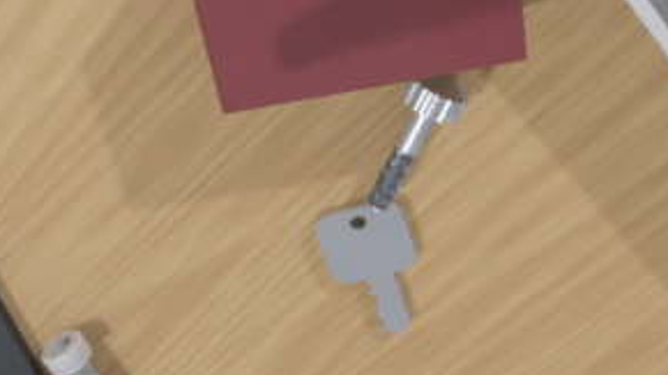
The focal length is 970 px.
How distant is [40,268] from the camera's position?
255 mm

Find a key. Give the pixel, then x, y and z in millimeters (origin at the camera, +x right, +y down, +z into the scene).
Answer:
(369, 254), at (9, 17, 252)

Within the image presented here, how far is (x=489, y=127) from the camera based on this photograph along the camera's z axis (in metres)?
0.238

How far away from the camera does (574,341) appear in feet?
0.904

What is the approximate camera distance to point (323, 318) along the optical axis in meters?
0.268

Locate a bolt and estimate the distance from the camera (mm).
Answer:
(427, 109), 219 mm

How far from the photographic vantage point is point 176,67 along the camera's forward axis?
22.5 cm

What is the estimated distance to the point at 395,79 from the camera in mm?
201

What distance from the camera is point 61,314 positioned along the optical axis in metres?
0.263

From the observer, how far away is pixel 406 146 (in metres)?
0.228
